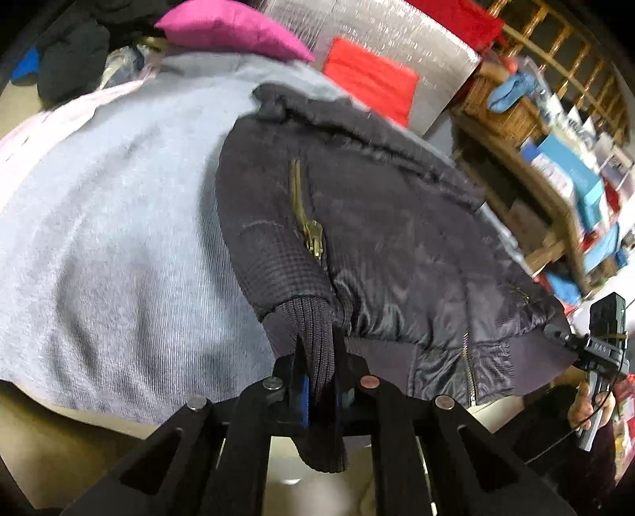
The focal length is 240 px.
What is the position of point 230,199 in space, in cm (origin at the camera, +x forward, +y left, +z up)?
(14.7, 5.6, 4.8)

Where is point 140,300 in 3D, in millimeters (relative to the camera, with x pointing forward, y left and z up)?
(117, 105, -16)

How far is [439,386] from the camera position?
0.15 metres

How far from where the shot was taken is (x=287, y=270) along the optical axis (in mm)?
115

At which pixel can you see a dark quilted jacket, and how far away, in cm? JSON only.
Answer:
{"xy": [397, 246], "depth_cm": 20.2}

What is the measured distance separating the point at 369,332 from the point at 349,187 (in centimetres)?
14.9

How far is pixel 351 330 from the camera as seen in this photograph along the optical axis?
0.478 ft

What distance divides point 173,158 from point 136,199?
0.06m

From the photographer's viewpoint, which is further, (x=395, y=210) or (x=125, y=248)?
(x=395, y=210)

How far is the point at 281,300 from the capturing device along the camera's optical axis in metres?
0.11

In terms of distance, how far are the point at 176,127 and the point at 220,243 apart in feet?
0.61

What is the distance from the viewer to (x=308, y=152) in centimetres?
25.2

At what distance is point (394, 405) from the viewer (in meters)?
0.06

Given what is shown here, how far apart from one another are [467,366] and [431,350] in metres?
0.05

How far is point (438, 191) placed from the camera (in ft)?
1.19

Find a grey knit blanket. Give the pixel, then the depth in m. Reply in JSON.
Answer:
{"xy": [111, 246], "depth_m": 0.121}

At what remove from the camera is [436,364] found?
6.32 inches

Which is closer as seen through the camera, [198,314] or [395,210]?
[198,314]

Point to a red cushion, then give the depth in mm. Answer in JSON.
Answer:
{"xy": [368, 79], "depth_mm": 682}

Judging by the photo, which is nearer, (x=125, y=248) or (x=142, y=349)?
(x=142, y=349)

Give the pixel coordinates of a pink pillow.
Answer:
[226, 24]
